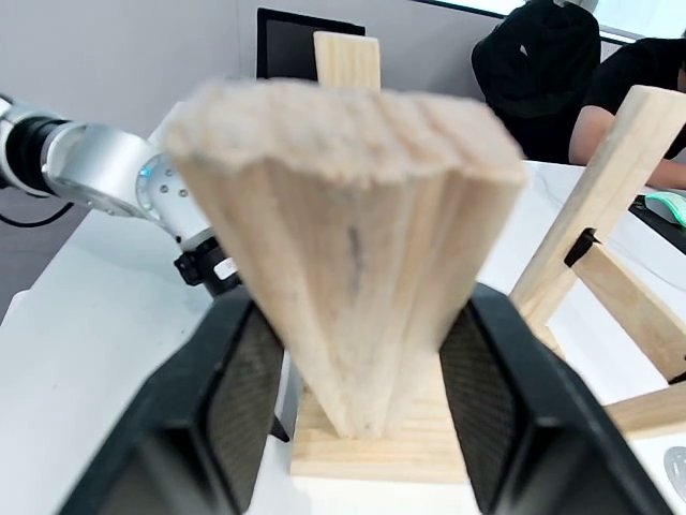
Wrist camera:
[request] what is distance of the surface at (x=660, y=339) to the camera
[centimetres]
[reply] 17.5 cm
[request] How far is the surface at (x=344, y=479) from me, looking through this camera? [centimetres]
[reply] 21.2 cm
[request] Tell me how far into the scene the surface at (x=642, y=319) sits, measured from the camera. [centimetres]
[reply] 18.5 cm
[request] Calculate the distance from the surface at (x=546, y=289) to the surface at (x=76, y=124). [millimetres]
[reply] 360 mm
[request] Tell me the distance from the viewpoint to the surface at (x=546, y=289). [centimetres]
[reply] 24.8 cm
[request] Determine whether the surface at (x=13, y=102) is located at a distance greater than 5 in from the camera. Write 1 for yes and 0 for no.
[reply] 1
